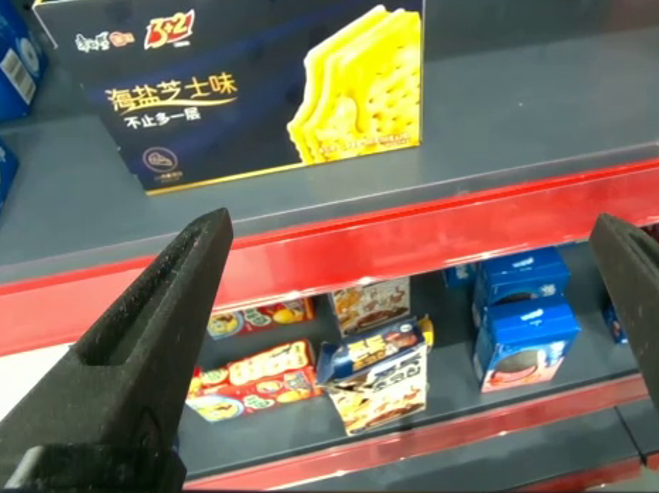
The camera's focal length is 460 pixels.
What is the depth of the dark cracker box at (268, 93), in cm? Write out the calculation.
Physical span ~ 15.8 cm
Endpoints: (85, 93), (422, 93)
Span in the image = 422 - 85 = 337 px
Depth = focal length * physical span / span in the image = 460 * 15.8 / 337 = 21.6 cm
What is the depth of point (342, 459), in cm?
57.1
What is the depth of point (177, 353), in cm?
9.2
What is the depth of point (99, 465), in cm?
6.5
